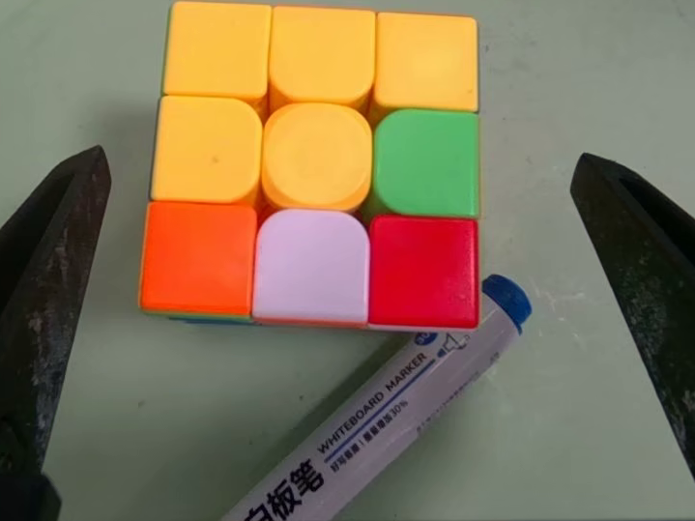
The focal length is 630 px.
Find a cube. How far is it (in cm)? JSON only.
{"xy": [318, 160], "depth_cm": 10.5}
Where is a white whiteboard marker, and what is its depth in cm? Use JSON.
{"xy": [389, 412], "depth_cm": 13.3}
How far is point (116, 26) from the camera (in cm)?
17.2
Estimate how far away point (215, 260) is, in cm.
10.1
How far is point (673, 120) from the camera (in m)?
0.166
